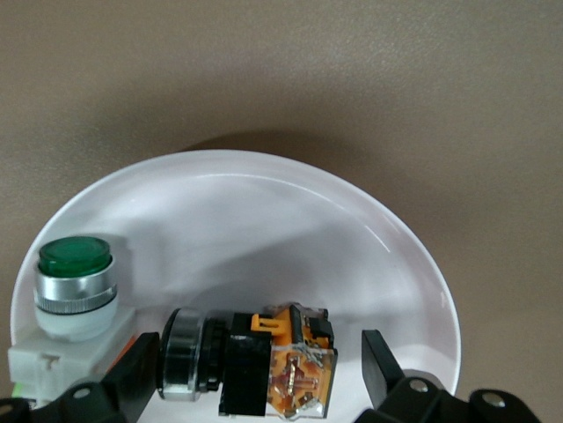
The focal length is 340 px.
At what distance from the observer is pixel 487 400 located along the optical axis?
0.309 feet

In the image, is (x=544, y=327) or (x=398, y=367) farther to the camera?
(x=544, y=327)

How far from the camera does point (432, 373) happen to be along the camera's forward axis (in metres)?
0.149

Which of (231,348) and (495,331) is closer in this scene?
(231,348)

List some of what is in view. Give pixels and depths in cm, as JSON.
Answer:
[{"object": "green switch", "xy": [75, 286], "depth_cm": 12.1}, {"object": "orange switch", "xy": [264, 361], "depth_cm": 13.2}]

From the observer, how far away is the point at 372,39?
4.78 inches

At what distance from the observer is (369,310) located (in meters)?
0.151

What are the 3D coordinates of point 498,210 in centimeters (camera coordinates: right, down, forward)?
(8.9, -0.1, 13.9)

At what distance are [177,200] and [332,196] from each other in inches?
2.41

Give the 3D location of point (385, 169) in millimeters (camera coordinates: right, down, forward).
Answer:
(41, -17, 136)

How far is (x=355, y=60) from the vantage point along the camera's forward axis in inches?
4.88

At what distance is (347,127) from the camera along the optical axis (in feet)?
0.432

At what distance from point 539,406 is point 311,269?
13.8 cm

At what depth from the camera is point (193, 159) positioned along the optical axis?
0.123 meters

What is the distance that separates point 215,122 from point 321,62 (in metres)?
0.046

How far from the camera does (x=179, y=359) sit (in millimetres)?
127
